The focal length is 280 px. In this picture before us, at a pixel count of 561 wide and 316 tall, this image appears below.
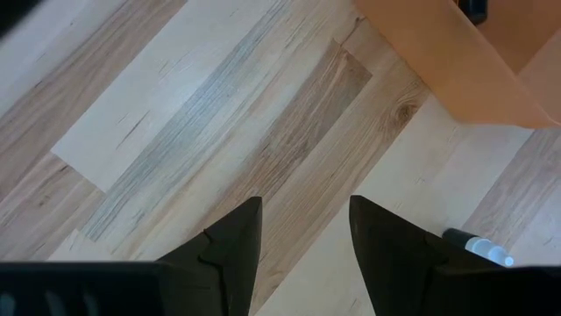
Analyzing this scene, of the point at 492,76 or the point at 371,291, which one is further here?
the point at 492,76

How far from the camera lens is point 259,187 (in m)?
0.20

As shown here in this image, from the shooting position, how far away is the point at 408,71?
0.21 m

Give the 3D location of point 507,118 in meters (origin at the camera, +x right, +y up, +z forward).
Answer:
(0.145, 0.028, 0.181)

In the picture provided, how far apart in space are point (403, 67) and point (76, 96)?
0.753 ft

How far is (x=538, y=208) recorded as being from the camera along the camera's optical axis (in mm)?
231

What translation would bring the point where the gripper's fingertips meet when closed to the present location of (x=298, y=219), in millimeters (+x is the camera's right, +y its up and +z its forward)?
(1, -22, 94)

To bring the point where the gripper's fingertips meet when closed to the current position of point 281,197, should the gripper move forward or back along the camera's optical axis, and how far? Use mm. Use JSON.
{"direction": "forward", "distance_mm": 92}

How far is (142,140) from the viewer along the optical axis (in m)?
0.19

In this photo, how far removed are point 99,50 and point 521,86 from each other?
0.26 meters

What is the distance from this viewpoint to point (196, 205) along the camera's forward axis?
0.19m

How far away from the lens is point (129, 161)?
0.614 feet

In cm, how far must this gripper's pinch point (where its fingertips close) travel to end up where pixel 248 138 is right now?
10.1

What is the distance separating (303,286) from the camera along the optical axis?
204mm

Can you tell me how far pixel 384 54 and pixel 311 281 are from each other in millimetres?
176

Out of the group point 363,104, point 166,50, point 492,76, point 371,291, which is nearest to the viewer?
point 371,291

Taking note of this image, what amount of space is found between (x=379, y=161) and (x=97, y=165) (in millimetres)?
195

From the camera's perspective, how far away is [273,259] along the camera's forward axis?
0.660 ft

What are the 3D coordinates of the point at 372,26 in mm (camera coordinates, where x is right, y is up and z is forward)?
(68, 100, 211)

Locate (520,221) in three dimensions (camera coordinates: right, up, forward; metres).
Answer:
(0.194, -0.049, 0.229)

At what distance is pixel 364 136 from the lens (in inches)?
8.28

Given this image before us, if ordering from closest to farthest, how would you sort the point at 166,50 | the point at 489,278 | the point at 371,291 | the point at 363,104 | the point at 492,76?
the point at 489,278 < the point at 371,291 < the point at 492,76 < the point at 166,50 < the point at 363,104

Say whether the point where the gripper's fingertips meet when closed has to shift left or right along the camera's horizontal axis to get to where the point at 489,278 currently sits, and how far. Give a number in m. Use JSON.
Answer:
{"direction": "right", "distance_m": 0.021}

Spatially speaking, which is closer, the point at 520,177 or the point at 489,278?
the point at 489,278

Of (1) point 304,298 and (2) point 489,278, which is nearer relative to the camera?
(2) point 489,278

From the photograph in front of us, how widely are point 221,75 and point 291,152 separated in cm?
7.2

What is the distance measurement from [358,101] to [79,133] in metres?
0.19
